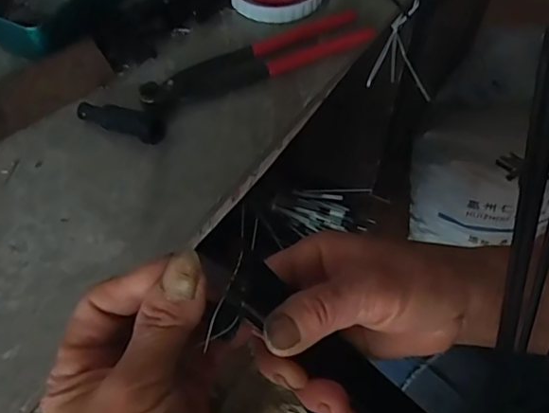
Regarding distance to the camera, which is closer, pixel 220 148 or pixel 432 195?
pixel 220 148

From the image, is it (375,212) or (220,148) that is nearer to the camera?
(220,148)

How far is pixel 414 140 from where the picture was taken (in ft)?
3.495

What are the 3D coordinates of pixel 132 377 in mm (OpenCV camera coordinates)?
(-53, 64, 202)

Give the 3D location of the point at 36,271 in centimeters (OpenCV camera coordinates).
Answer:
(-15.2, 4.2, 34.6)

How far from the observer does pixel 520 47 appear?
36.32 inches

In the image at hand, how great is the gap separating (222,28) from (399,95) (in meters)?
0.545

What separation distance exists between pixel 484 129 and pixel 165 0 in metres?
0.641

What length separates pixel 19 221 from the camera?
0.368 m

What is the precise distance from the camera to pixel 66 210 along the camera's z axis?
1.217 feet

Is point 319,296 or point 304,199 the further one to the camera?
point 304,199

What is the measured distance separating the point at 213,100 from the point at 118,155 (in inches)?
3.37

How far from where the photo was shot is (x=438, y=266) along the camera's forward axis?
0.867ft

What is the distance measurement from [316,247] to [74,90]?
257 mm

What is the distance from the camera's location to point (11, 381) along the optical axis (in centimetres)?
30.5

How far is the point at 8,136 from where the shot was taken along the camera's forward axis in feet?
1.358

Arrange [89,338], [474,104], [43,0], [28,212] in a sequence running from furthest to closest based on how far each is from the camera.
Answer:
[474,104] > [43,0] > [28,212] > [89,338]

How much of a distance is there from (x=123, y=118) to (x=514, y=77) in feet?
2.595

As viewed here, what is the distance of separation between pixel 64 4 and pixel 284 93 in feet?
0.651

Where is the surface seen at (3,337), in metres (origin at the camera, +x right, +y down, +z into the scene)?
(-0.161, 0.078, 0.321)

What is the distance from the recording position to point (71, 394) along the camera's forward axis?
217mm

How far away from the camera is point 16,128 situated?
415 millimetres

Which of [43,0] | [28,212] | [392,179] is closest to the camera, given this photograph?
[28,212]
